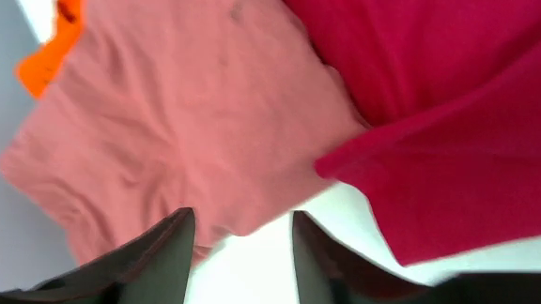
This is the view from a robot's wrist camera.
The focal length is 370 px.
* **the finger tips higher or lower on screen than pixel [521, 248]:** higher
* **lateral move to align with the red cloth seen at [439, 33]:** right 9.3 cm
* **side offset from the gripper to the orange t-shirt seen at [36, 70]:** left 20.5 cm
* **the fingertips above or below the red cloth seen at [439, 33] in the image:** below
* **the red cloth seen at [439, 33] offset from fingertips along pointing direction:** 8.3 cm
